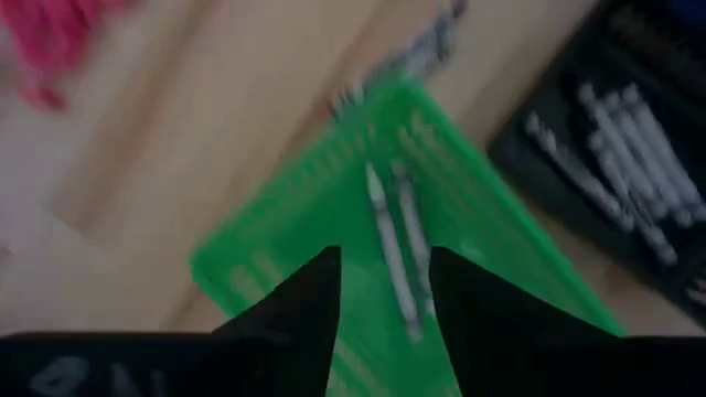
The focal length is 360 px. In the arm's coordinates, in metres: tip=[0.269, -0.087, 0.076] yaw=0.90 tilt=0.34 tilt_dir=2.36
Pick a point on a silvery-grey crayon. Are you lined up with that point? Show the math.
Silvery-grey crayon: pixel (565, 159)
Going straight down, the gripper lands at: (370, 238)
Error right in the image ≈ 0.102 m
Error up in the image ≈ 0.040 m
Image right, in the arm's axes = (cos(yaw), sin(yaw)) = (cos(0.90), sin(0.90)) = (0.622, 0.783)
Image up, in the arm's axes = (-sin(yaw), cos(yaw)) = (-0.783, 0.622)
Move = error right × image right + error up × image up = 0.102 × (0.622, 0.783) + 0.040 × (-0.783, 0.622) = (0.032, 0.105) m
New position = tip + move = (0.269, -0.087) + (0.032, 0.105) = (0.301, 0.018) m
Distance to move = √(0.032² + 0.105²) = 0.110 m
Lined up (within 0.02 m)? 0.110 ≥ 0.02, so no
